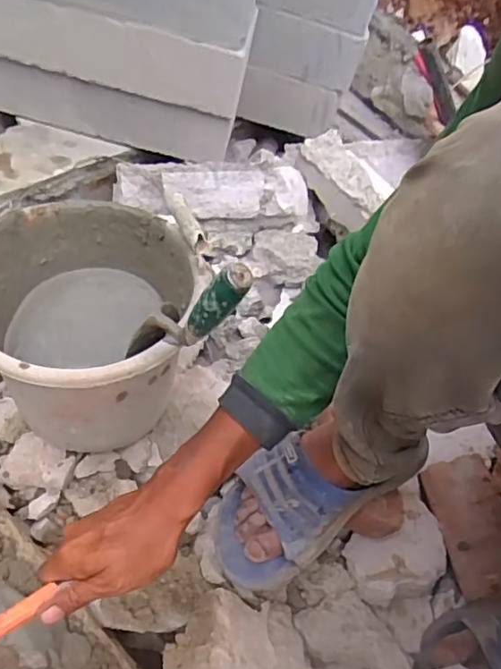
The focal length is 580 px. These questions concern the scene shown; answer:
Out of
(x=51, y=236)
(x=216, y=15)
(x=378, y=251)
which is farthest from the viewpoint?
(x=216, y=15)

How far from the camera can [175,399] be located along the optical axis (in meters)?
0.72

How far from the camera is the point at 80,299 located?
2.358 ft

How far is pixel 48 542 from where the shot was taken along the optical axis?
0.62 m

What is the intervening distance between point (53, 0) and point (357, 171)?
0.51 m

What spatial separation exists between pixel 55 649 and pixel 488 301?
1.558 feet

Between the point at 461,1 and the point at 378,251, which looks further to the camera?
the point at 461,1

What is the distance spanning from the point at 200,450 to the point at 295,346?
0.372ft

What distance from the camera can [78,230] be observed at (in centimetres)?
69.5

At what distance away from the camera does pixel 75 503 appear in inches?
25.77

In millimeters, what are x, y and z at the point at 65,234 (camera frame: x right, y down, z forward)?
(-223, -119, 694)

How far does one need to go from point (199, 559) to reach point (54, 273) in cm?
38.9

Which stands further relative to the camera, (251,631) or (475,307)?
(251,631)

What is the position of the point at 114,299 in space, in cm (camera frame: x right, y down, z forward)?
(-17.2, -4.4, 72.6)

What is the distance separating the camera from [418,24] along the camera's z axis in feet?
5.88

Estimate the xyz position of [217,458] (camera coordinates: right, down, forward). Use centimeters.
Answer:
(-2.7, 10.1, 45.8)

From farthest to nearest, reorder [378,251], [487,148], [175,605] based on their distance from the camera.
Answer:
[175,605] > [378,251] > [487,148]

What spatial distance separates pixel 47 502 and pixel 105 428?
4.54 inches

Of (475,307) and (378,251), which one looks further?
(378,251)

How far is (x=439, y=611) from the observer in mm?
639

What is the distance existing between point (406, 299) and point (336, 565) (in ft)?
1.59

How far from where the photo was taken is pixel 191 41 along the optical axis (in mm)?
914

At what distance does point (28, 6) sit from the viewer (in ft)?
2.84
